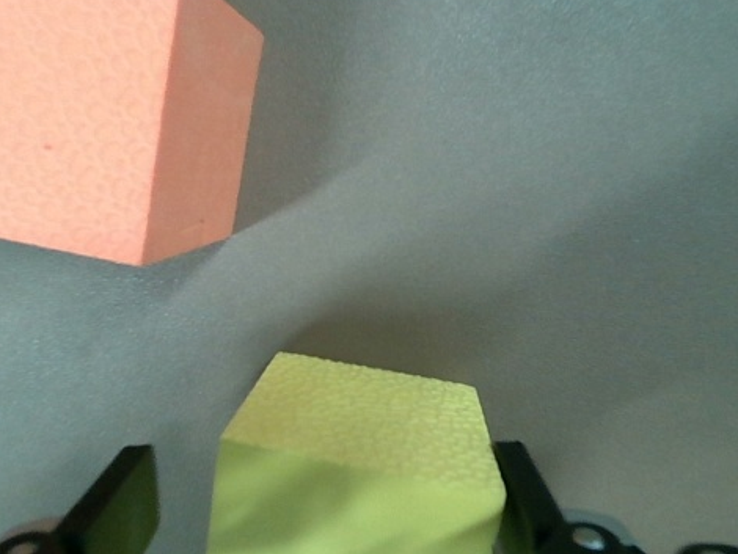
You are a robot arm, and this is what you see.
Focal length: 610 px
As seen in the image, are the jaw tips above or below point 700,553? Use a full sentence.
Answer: In the image, the jaw tips are above point 700,553.
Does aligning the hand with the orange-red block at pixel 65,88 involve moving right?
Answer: no
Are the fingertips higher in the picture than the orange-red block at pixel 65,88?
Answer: No.
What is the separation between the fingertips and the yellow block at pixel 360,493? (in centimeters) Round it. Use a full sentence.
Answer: Measured from the fingertips, the yellow block at pixel 360,493 is 4cm away.
